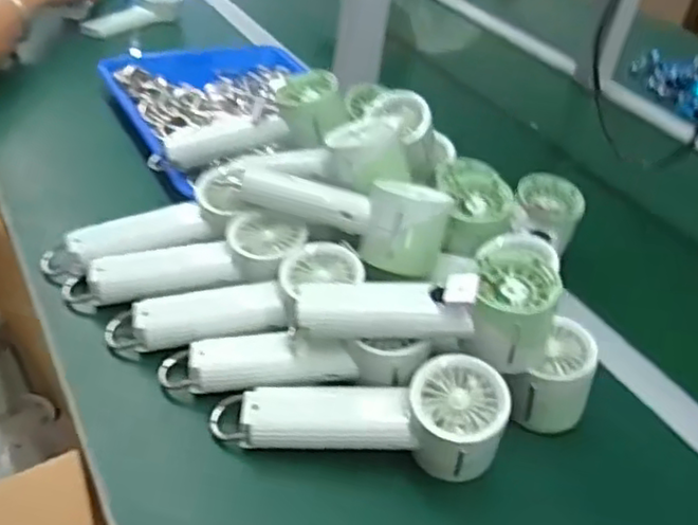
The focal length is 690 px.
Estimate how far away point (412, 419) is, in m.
0.44
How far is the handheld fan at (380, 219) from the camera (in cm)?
55.8
